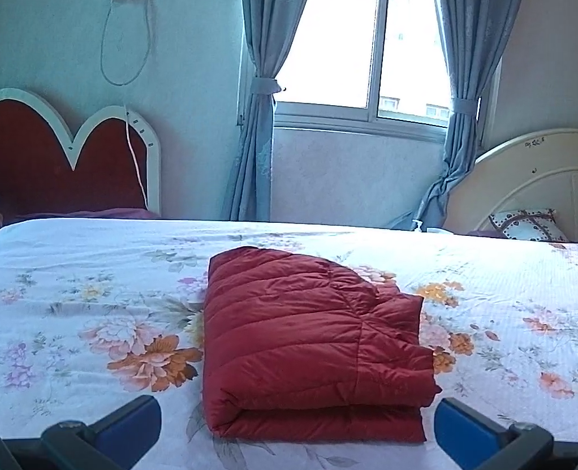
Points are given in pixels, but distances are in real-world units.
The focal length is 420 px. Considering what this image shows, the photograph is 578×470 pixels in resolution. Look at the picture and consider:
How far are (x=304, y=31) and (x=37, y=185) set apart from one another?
1366mm

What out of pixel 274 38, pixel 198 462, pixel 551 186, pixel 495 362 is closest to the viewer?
pixel 198 462

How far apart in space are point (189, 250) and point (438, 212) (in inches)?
54.87

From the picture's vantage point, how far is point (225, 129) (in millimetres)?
1778

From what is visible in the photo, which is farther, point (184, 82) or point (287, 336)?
point (184, 82)

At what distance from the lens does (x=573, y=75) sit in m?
1.748

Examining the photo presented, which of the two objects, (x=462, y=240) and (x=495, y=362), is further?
(x=462, y=240)

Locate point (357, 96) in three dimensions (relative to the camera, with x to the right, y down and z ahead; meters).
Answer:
(0.308, -0.642, 1.862)

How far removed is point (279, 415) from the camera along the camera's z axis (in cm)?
35.5

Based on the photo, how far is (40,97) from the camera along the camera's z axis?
1.618 meters

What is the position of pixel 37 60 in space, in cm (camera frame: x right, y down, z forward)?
(-113.3, -84.5, 156.9)

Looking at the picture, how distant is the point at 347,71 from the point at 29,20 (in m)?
1.503

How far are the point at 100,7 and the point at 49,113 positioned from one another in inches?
20.47

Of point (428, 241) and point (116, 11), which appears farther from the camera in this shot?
point (116, 11)

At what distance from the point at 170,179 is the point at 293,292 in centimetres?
147.5

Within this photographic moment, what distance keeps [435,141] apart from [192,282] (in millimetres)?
1586

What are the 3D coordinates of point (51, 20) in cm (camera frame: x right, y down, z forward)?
(-106.2, -101.8, 151.9)

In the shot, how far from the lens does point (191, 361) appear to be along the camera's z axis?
45.6 cm

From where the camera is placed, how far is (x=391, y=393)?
1.147 ft

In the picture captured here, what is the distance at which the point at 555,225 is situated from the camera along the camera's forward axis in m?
1.834

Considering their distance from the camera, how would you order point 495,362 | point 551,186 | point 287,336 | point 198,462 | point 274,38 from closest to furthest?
point 198,462 < point 287,336 < point 495,362 < point 274,38 < point 551,186

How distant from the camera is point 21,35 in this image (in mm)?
1516

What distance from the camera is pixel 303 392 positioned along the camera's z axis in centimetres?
34.8
